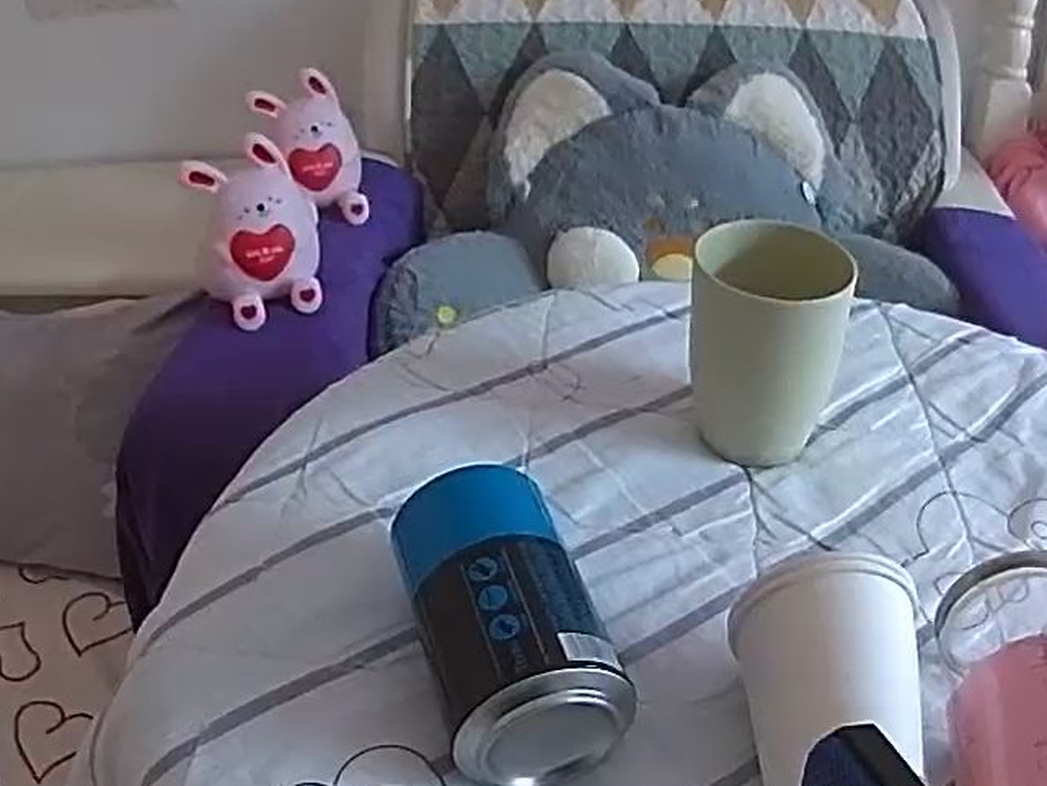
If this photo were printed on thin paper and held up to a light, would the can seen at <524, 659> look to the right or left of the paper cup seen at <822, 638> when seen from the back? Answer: Right.
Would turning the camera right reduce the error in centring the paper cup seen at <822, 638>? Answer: Yes.
